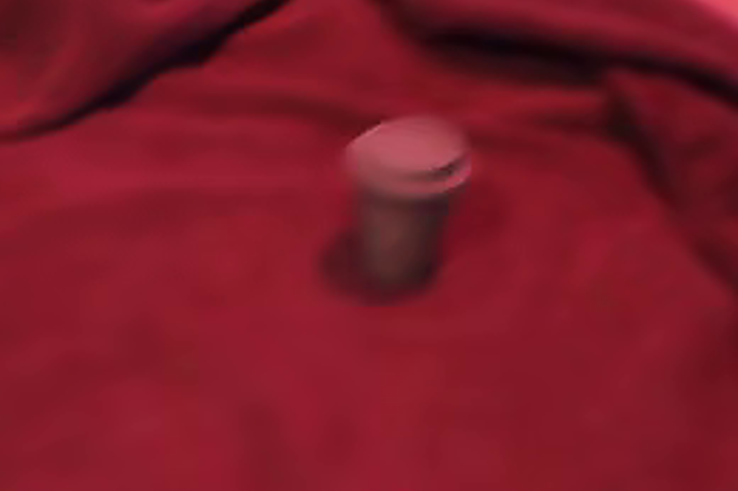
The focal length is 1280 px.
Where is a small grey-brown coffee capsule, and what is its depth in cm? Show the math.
Location: (401, 200)
Edges: (407, 117), (407, 290)
Span in the image = 290 - 117 = 173 px
Actual span: about 5.2 cm
Depth = focal length * actual span / span in the image = 1280 * 5.2 / 173 = 38.5 cm
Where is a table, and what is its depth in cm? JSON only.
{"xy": [1, 322], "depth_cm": 36.5}
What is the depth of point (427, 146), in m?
0.370
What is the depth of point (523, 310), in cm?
37.2
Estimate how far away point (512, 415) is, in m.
0.337
